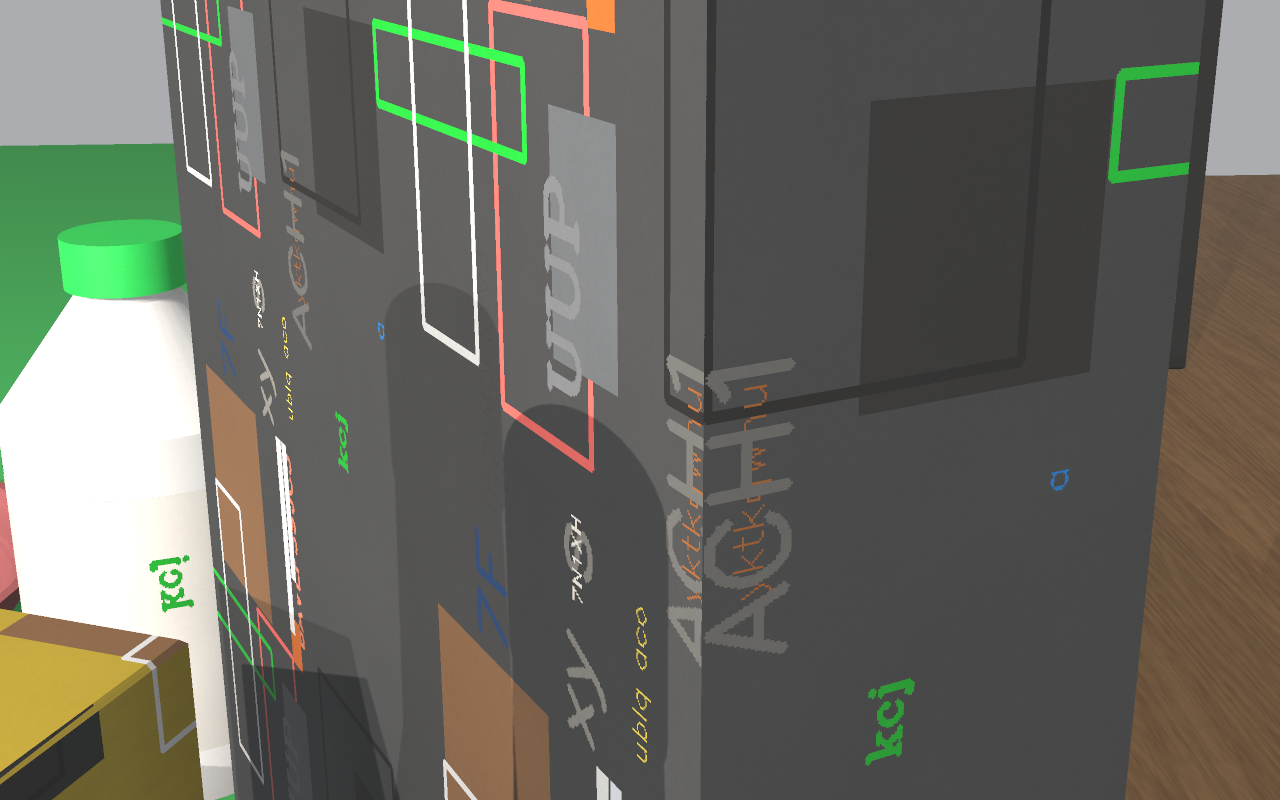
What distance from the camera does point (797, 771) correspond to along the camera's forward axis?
15.9 centimetres

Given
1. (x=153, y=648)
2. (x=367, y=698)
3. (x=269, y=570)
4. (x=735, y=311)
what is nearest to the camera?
(x=735, y=311)

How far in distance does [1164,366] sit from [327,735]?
6.26 inches

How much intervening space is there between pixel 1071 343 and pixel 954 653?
32mm

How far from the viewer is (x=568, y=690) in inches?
7.03

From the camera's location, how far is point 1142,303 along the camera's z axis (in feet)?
0.536

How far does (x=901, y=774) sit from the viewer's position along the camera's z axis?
166 mm

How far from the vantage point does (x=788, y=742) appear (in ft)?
0.517

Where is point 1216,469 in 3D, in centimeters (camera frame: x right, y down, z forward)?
(89.2, 10.8, 258.1)

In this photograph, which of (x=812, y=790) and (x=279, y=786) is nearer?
(x=812, y=790)

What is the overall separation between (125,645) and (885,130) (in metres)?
0.129

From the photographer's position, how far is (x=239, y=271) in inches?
10.91

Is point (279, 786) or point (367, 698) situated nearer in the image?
point (367, 698)

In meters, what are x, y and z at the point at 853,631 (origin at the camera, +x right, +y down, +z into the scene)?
(0.020, 0.022, 0.157)

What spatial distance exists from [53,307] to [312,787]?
2.190 feet

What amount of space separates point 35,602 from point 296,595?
0.172 meters

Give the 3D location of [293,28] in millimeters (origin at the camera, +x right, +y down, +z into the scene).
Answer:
(-48, -51, 229)

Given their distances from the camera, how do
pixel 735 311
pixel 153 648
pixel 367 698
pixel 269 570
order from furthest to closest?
pixel 269 570 > pixel 367 698 > pixel 153 648 > pixel 735 311

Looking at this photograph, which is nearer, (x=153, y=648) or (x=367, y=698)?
(x=153, y=648)

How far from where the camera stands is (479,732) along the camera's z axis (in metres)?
0.206

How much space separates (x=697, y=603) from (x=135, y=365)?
28.6 centimetres

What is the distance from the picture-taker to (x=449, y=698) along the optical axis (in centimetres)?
21.4

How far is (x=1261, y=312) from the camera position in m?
3.433
